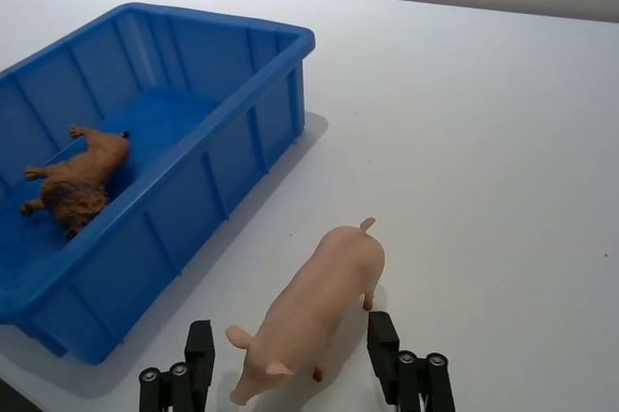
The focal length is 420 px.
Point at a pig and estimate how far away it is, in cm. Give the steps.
Location: (342, 270)
Edges: (230, 396), (382, 250)
Apparent size = sqrt((382 - 230)**2 + (396 - 250)**2) = 211 px
Physical size ~ 8.5 cm
Depth = focal length * physical size / apparent size = 420 * 8.5 / 211 = 16.9 cm
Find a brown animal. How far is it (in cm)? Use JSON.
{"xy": [72, 190], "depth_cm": 24.1}
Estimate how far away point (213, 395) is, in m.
0.192
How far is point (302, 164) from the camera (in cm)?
29.1
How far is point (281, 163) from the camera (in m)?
0.294
